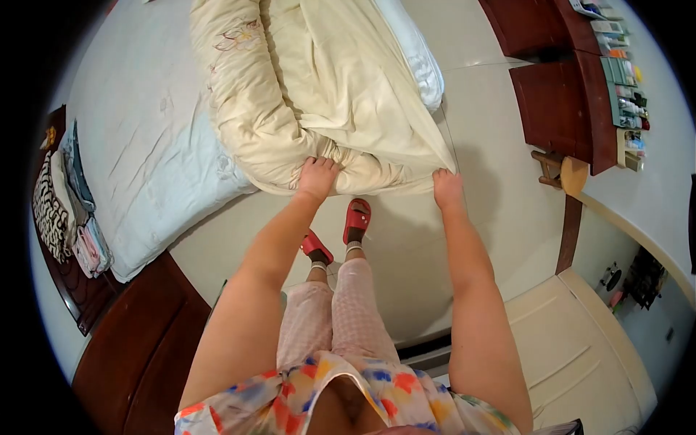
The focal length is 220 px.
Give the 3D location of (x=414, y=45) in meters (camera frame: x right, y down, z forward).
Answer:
(0.117, -0.460, 0.423)

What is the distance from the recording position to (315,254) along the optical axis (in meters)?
1.119

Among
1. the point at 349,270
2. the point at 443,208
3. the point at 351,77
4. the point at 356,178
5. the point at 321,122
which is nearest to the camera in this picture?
the point at 351,77

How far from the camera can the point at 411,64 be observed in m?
0.437

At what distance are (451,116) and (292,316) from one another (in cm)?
103.4

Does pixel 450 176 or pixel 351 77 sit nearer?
pixel 351 77

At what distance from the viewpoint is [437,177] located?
570mm

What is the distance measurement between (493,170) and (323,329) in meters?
1.048

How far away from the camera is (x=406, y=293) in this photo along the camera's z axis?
4.495 feet

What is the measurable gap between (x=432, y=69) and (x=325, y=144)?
0.339m

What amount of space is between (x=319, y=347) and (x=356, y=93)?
668 mm

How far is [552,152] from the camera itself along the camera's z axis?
35.26 inches

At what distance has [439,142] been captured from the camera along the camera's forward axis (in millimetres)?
508

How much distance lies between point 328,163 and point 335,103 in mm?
150

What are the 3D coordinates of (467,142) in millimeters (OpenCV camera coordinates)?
(471, -388, 929)

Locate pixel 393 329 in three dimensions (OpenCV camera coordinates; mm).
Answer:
(190, 793, 1543)

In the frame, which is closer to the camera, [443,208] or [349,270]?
[443,208]

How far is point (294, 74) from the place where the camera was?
41.0cm

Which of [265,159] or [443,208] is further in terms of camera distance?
[443,208]

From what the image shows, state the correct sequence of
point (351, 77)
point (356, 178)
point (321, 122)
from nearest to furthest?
point (351, 77), point (321, 122), point (356, 178)

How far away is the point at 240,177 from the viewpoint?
22.71 inches

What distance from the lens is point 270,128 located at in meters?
0.388

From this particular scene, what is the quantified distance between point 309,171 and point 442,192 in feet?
1.082
